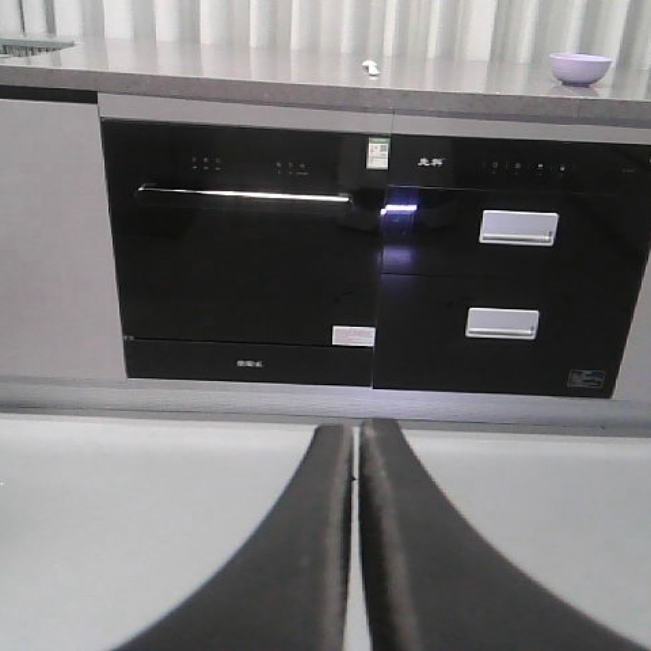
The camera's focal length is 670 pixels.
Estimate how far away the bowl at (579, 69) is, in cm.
137.5
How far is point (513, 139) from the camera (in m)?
1.384
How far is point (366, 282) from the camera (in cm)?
152.4
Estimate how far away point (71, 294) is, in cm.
151.7
